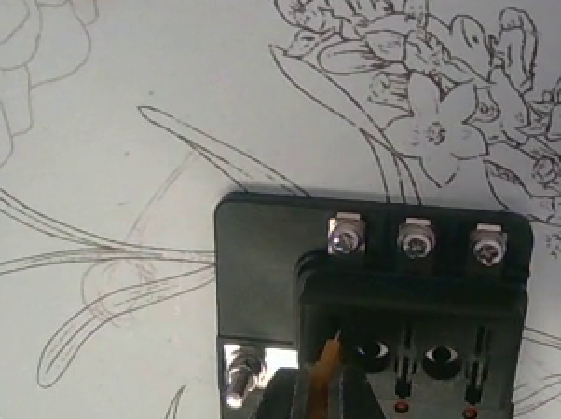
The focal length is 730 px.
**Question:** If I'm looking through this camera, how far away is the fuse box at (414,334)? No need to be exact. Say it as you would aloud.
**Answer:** one hundred fifty-four millimetres

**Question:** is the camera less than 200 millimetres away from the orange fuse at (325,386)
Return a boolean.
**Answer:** true

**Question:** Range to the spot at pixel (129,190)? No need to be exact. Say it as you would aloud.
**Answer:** one hundred seventy-four millimetres

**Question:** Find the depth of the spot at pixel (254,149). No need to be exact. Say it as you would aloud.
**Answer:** one hundred sixty-five millimetres

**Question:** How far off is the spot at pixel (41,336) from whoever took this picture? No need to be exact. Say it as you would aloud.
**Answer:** one hundred ninety-two millimetres

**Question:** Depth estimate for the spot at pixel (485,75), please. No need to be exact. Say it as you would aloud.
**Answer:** one hundred fifty millimetres

